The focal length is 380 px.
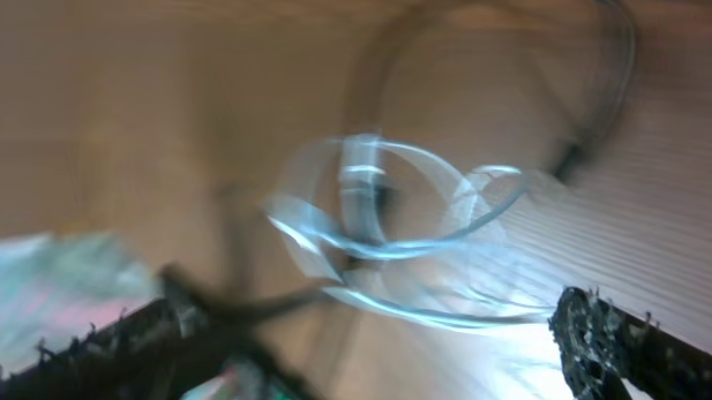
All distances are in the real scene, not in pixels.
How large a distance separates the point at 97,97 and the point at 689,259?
95.9 cm

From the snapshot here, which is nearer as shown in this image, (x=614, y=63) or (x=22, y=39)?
(x=614, y=63)

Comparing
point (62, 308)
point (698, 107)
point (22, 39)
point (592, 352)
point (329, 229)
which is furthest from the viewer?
point (62, 308)

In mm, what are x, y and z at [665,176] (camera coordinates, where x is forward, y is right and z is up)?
(197, 165, 12)

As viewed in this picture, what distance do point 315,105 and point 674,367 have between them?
338mm

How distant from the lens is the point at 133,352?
7.8 cm

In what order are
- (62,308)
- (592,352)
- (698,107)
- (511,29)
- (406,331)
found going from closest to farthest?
(592,352), (698,107), (511,29), (406,331), (62,308)

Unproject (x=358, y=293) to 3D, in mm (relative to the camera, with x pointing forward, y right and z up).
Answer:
(356, 2, -88)

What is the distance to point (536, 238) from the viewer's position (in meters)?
0.24

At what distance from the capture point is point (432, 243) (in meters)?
0.30

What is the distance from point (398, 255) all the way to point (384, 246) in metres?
0.02

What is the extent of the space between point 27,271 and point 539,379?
98.4 centimetres

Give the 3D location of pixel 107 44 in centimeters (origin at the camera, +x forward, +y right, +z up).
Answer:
(71.9, -48.3, 30.3)

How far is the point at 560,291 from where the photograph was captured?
23.8 centimetres

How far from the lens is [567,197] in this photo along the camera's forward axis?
0.23m

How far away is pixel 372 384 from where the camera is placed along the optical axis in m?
0.36

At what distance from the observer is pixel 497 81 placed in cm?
24.8

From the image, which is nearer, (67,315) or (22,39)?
(22,39)

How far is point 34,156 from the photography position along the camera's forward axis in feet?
2.41

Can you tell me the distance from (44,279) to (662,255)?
1064mm

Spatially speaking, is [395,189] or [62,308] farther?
[62,308]

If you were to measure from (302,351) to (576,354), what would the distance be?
14.96 inches

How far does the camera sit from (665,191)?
0.650 ft
